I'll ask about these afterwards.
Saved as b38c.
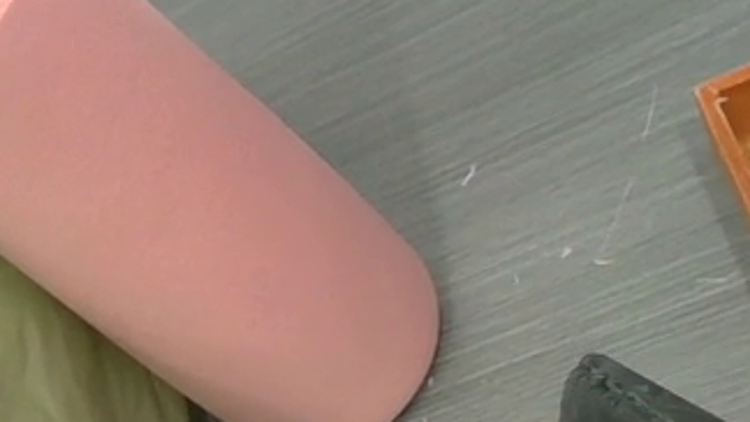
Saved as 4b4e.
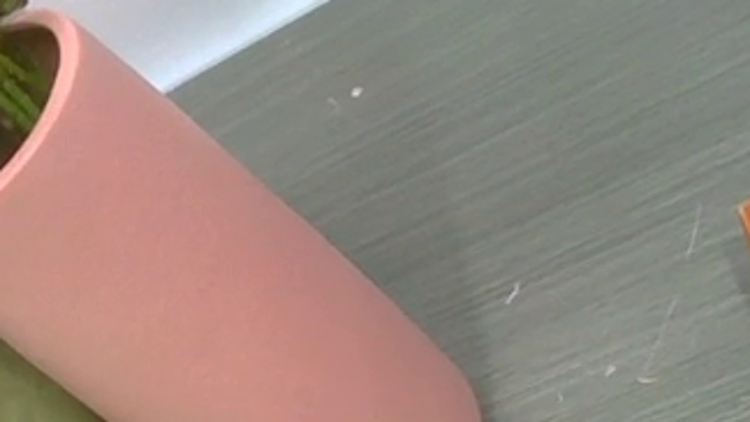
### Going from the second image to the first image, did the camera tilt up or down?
down

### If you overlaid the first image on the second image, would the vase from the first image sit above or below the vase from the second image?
above

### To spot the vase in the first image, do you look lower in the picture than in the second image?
no

